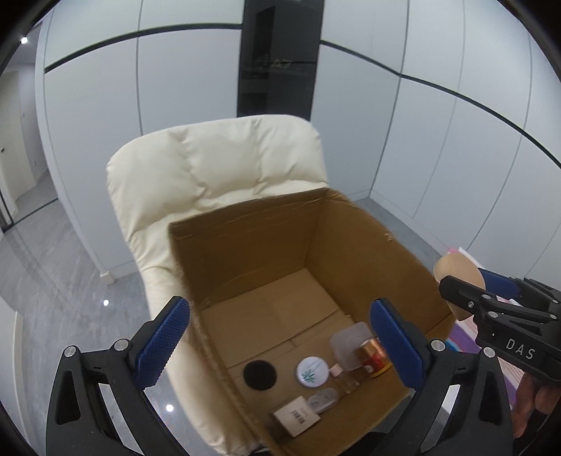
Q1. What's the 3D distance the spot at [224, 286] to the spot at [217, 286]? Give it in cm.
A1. roughly 1.6 centimeters

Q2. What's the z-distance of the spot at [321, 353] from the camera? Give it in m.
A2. roughly 0.350 meters

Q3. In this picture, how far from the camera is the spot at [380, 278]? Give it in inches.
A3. roughly 12.7 inches

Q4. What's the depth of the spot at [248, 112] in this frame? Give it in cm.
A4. roughly 76.9 centimeters

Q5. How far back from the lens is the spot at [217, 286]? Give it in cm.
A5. roughly 39.0 centimeters

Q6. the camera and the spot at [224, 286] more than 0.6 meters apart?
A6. no

